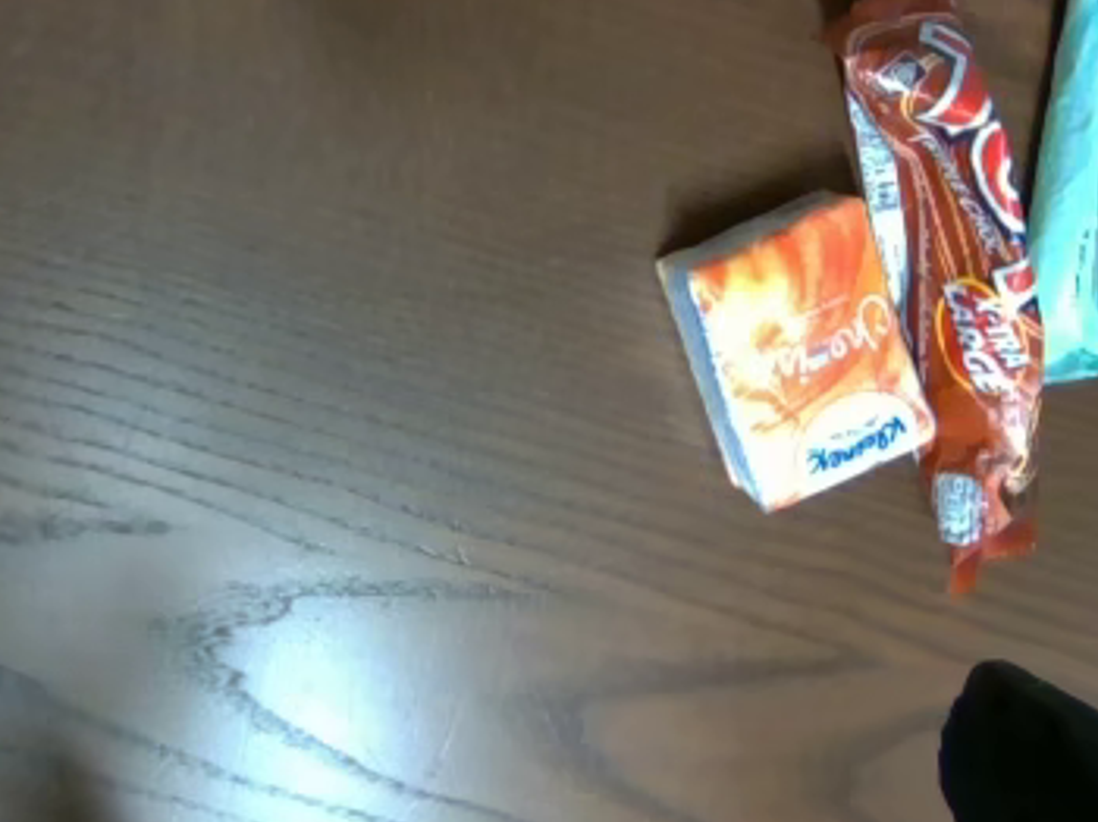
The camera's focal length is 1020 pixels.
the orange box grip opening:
54 mm.
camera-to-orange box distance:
260 mm.
